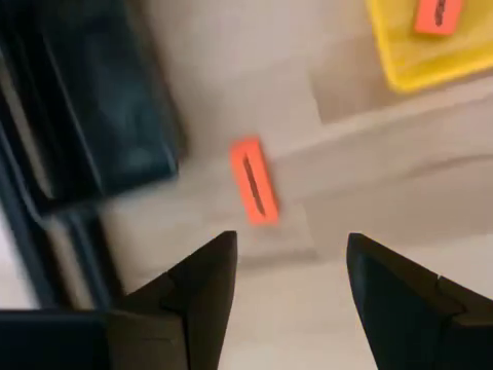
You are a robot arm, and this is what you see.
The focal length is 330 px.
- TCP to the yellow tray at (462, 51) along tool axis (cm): 11.6
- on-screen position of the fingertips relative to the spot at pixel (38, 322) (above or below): above
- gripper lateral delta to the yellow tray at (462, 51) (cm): right 11.0
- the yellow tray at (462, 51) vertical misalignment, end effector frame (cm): up 6.5
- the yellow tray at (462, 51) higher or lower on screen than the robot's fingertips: higher
